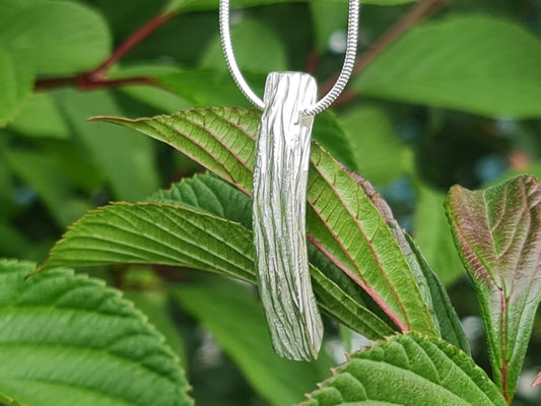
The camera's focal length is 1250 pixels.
The breadth of the tree bark texture pendant seen at x=285, y=216 is about 7 mm.
The physical length of the tree bark texture pendant seen at x=285, y=216 comes to roughly 39 mm.
From the viewpoint of this photo, the tree bark texture pendant seen at x=285, y=216 is 168 mm away.
The straight-line distance between the green leaf seen at x=191, y=244 and the tree bark texture pendant seen at x=285, y=216 is 15 mm.
